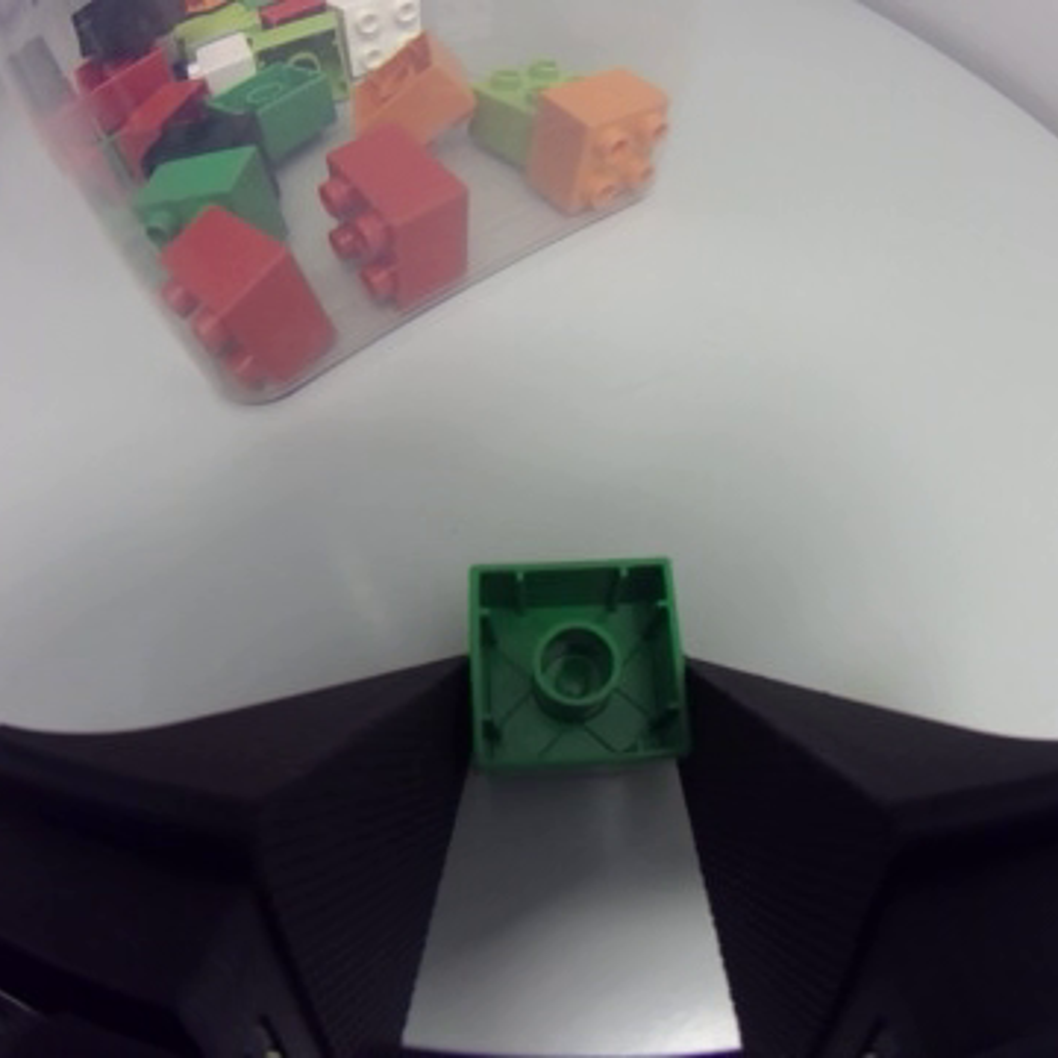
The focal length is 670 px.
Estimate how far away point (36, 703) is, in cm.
10.3
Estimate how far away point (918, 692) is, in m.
0.118
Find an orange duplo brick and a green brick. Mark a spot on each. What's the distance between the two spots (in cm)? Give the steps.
Orange duplo brick: at (592, 166), depth ≈ 15.1 cm
Green brick: at (580, 662), depth ≈ 10.4 cm
Difference in the image plane ≈ 10.8 cm
Depth difference = 15.1 - 10.4 = 4.7 cm
Total distance = √(difference in the image plane² + depth difference²) = √(10.8² + 4.7²) = 11.8 cm
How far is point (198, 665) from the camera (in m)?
0.112
